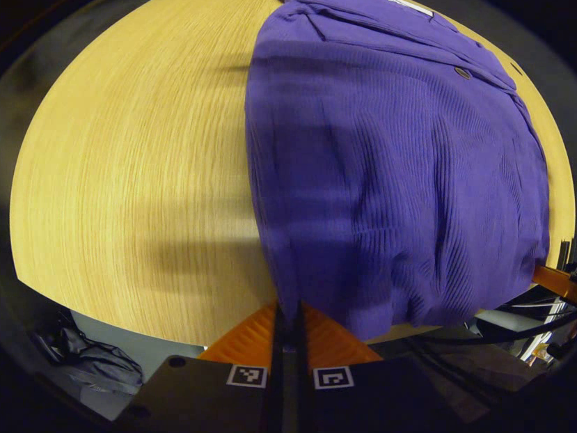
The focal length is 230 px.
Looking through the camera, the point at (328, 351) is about 0.086 m away.
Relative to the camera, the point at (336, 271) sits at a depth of 0.153 m.
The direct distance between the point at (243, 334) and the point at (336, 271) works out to 0.082 m.
